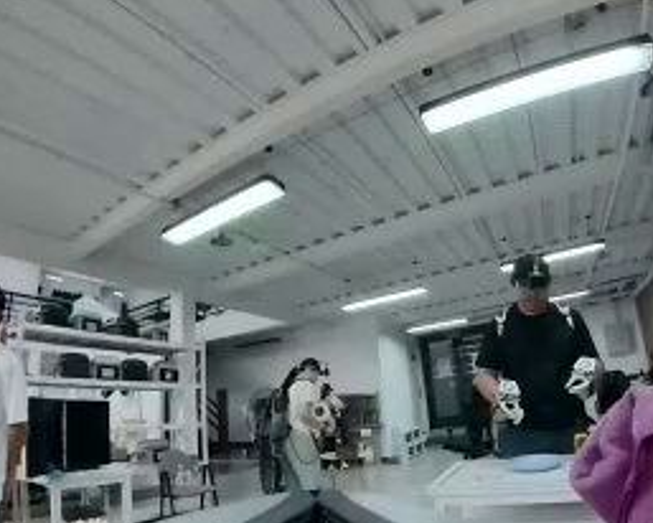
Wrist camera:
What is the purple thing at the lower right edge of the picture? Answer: It looks like a piece of soft, fuzzy purple fabric.
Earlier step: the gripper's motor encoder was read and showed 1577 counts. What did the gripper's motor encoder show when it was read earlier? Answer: The motor encoder showed 1577 counts.
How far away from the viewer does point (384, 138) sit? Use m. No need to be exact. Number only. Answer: 2.7
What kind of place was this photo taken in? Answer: A large indoor workshop or lab
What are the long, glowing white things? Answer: Ceiling lights
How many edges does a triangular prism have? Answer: A triangular prism has nine edges.
